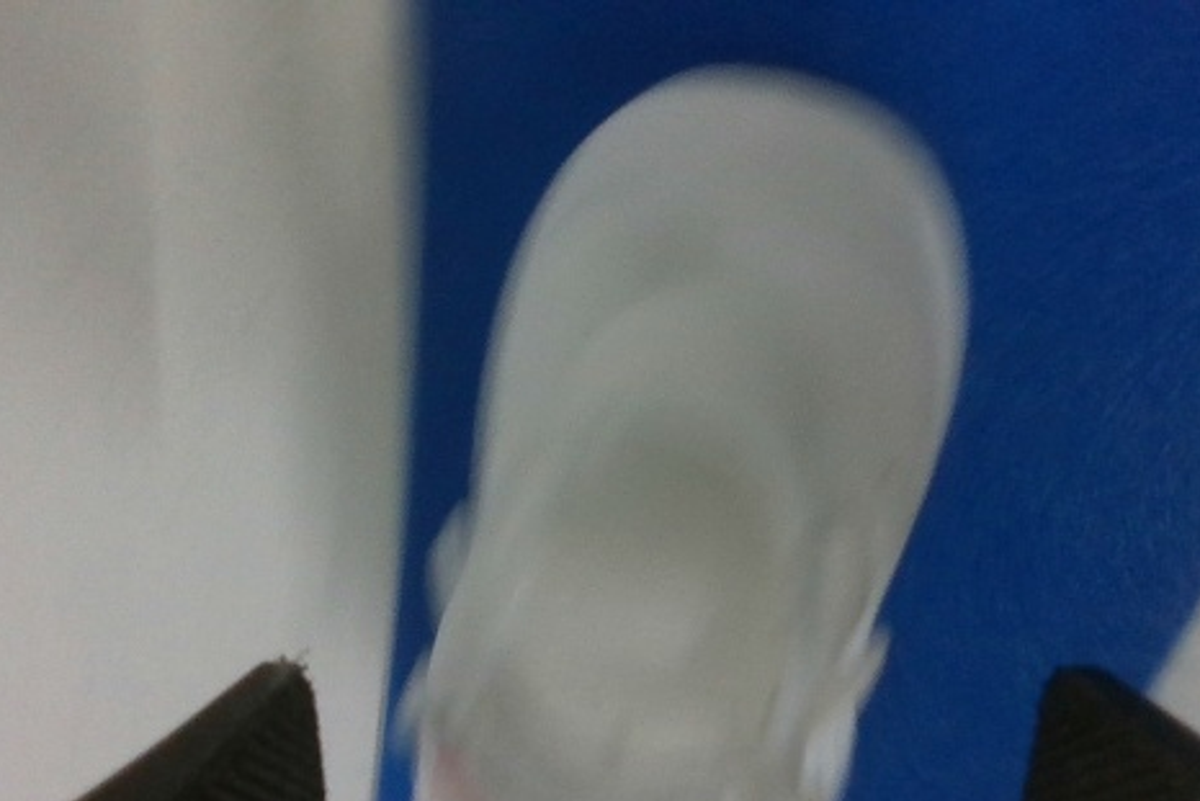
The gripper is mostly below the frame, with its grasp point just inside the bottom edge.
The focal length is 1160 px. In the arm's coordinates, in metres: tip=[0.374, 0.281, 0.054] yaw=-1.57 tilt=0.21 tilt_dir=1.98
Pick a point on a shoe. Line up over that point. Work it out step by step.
Shoe: at (678, 490)
Going straight down, the gripper lands at: (706, 576)
Offset right in the image ≈ -0.004 m
Offset up in the image ≈ 0.013 m
Image right, in the arm's axes = (cos(yaw), sin(yaw)) = (cos(-1.57), sin(-1.57)) = (0.001, -1.000)
Image up, in the arm's axes = (-sin(yaw), cos(yaw)) = (1.000, 0.001)
Move = offset right × image right + offset up × image up = -0.004 × (0.001, -1.000) + 0.013 × (1.000, 0.001) = (0.013, 0.004) m
Goal = tip + move = (0.374, 0.281) + (0.013, 0.004) = (0.387, 0.285) m
Length of the move = √(0.013² + 0.004²) = 0.014 m
Already lined up (within 0.02 m)? 0.014 < 0.02, so yes
